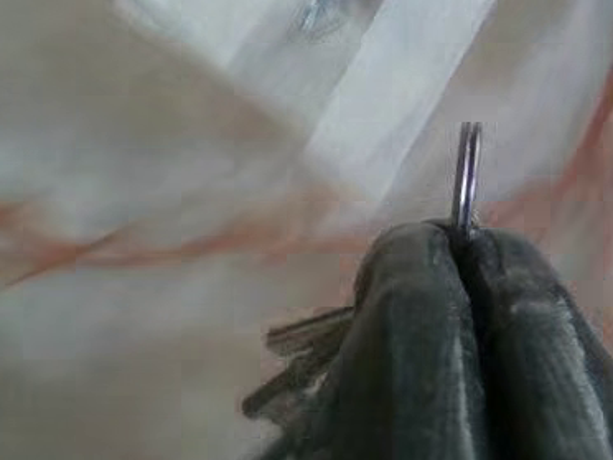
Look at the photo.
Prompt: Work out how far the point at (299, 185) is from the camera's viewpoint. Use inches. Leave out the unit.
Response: 7.5

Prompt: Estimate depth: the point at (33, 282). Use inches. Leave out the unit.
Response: 6.7

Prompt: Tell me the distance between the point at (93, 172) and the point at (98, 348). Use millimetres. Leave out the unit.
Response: 51

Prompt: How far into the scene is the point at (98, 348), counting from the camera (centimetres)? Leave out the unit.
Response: 18.7

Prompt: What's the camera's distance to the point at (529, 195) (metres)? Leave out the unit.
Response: 0.235

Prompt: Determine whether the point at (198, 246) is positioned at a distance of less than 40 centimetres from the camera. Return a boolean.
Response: true

